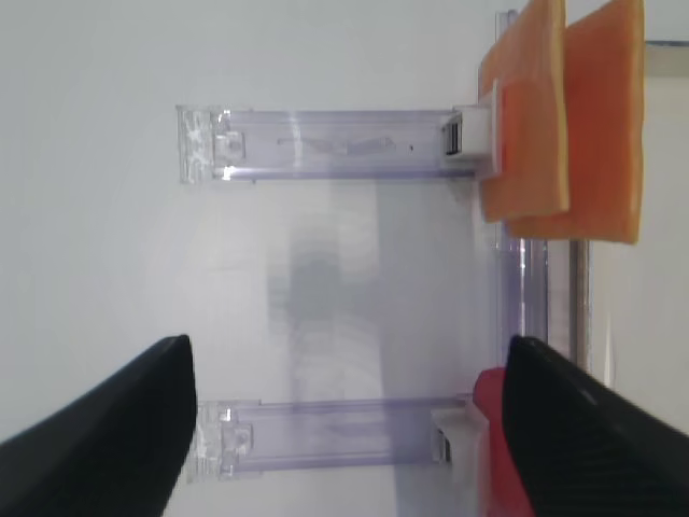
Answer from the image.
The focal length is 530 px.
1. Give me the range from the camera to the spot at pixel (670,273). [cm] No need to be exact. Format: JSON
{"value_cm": 29}
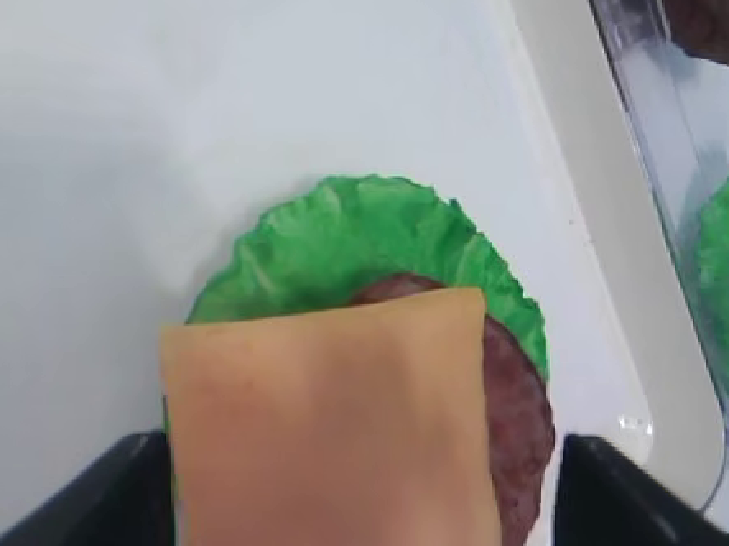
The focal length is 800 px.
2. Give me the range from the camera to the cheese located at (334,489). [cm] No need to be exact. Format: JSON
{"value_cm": 16}
